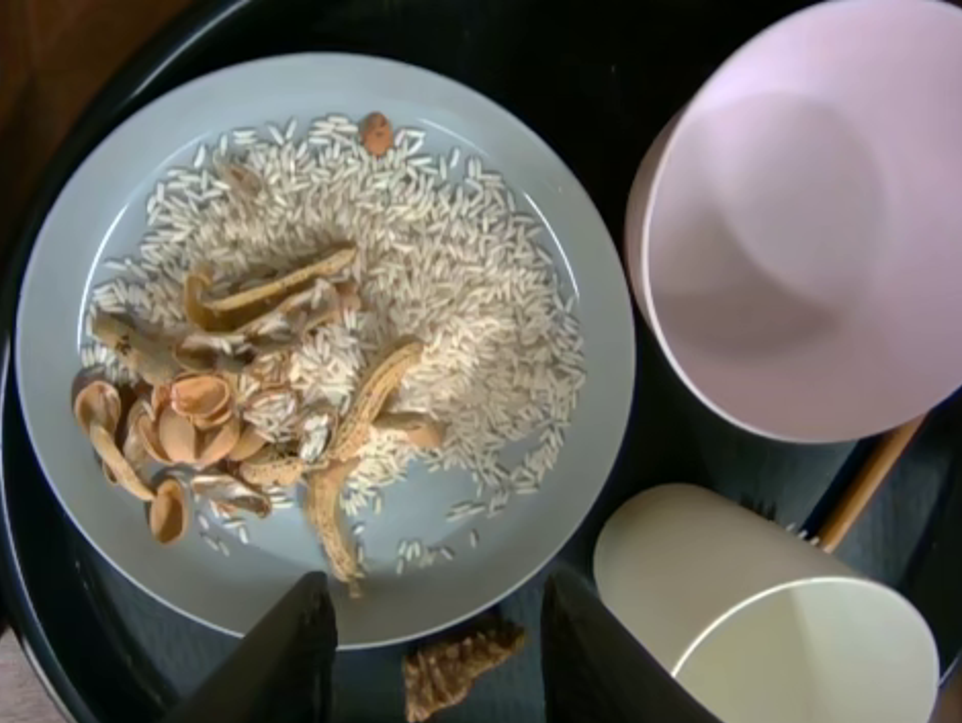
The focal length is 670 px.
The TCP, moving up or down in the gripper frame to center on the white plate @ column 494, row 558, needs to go 93 mm down.
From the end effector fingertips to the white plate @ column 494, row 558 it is 147 mm.
